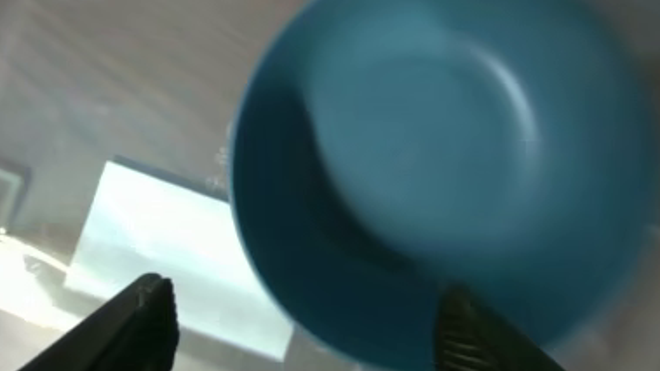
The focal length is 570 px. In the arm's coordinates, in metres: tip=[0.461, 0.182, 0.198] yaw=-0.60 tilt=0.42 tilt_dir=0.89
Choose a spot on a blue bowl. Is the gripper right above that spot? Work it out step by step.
Blue bowl: at (444, 155)
Spot straight below the gripper: (286, 193)
Error right in the image ~ 0.073 m
Error up in the image ~ 0.016 m
Image right, in the arm's axes = (cos(yaw), sin(yaw)) = (cos(-0.60), sin(-0.60)) = (0.825, -0.565)
Image up, in the arm's axes = (-sin(yaw), cos(yaw)) = (0.565, 0.825)
Move = error right * image right + error up * image up = 0.073 * (0.825, -0.565) + 0.016 * (0.565, 0.825) = (0.069, -0.028) m
Target = tip + move = (0.461, 0.182) + (0.069, -0.028) = (0.530, 0.154) m
Distance to move = sqrt(0.069**2 + (-0.028)**2) = 0.074 m
Lined up (within 0.02 m)? 0.074 >= 0.02, so no
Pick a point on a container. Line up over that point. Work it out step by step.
Container: at (2, 42)
Spot straight below the gripper: (286, 193)
Error right in the image ~ -0.148 m
Error up in the image ~ 0.072 m
Image right, in the arm's axes = (cos(yaw), sin(yaw)) = (cos(-0.60), sin(-0.60)) = (0.825, -0.565)
Image up, in the arm's axes = (-sin(yaw), cos(yaw)) = (0.565, 0.825)
Move = error right * image right + error up * image up = -0.148 * (0.825, -0.565) + 0.072 * (0.565, 0.825) = (-0.081, 0.143) m
Target = tip + move = (0.461, 0.182) + (-0.081, 0.143) = (0.380, 0.325) m
Distance to move = sqrt((-0.081)**2 + 0.143**2) = 0.164 m
Lined up before the move (within 0.02 m)? 0.164 >= 0.02, so no
